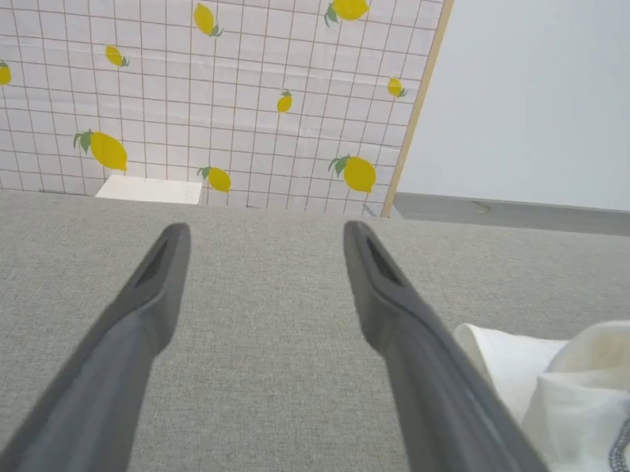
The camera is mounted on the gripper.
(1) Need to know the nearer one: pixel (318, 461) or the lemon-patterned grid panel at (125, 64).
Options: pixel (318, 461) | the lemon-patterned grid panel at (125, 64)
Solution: pixel (318, 461)
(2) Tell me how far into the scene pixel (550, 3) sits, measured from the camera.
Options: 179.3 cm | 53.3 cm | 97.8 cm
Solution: 97.8 cm
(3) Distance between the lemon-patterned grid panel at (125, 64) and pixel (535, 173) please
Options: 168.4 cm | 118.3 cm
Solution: 118.3 cm
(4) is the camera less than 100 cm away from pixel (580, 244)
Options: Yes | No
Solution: Yes
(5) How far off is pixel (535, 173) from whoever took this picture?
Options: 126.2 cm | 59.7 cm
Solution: 126.2 cm
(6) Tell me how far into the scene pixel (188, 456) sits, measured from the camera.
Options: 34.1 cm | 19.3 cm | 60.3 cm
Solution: 19.3 cm
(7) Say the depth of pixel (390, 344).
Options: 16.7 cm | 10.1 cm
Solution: 10.1 cm
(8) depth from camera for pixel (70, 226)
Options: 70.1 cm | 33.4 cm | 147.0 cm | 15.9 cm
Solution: 33.4 cm
